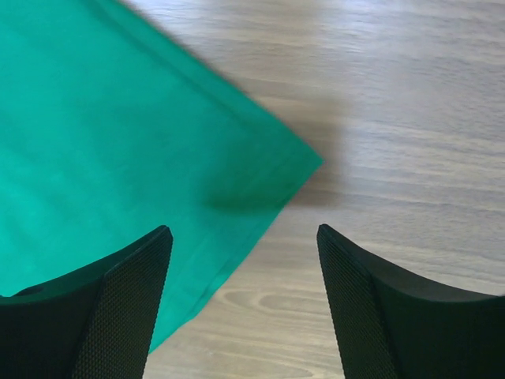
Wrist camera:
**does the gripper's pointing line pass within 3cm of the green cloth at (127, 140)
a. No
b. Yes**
a

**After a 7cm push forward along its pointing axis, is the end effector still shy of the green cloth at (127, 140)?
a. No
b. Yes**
a

